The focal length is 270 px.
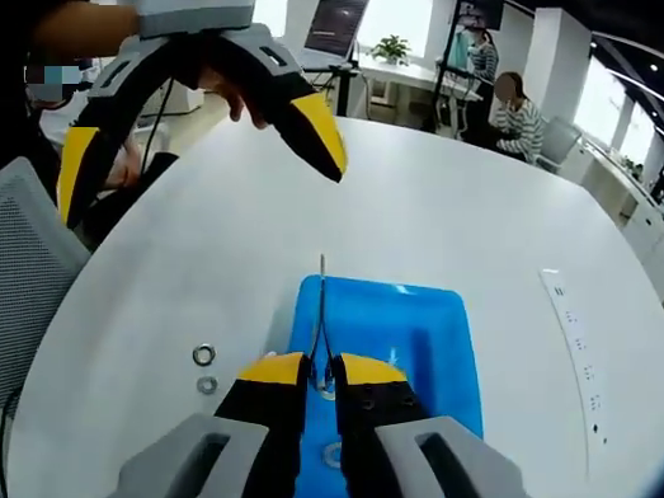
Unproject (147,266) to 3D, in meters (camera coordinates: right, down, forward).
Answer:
(-0.190, 0.020, 0.231)

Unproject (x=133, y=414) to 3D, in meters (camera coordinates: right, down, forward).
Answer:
(-0.147, 0.129, 0.131)

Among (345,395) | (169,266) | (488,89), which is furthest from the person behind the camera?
(488,89)

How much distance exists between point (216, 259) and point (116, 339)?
0.431ft

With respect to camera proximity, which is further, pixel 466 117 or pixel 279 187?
pixel 466 117

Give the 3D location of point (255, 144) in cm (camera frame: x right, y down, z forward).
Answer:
(-13.9, -19.0, 44.8)

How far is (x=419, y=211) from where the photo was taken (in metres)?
0.354

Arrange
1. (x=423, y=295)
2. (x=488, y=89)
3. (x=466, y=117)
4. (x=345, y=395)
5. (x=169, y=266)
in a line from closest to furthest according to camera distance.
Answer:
(x=345, y=395)
(x=423, y=295)
(x=169, y=266)
(x=488, y=89)
(x=466, y=117)

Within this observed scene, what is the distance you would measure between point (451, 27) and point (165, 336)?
197.7 centimetres

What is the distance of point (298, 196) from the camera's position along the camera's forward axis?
0.344 m

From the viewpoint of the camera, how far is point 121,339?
0.171m

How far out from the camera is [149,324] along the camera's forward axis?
189 millimetres

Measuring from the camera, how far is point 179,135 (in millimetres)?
2128

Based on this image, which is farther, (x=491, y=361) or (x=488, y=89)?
(x=488, y=89)

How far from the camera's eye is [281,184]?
0.359 metres

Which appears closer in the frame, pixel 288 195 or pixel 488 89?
pixel 288 195

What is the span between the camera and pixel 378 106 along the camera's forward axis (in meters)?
3.059

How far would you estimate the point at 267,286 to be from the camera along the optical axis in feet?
0.787

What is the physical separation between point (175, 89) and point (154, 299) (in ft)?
11.196

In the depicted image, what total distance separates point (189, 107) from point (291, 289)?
3386 mm

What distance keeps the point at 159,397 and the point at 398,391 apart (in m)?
0.180

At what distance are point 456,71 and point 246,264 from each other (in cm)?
178.0

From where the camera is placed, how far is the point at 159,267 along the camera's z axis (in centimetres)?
23.3
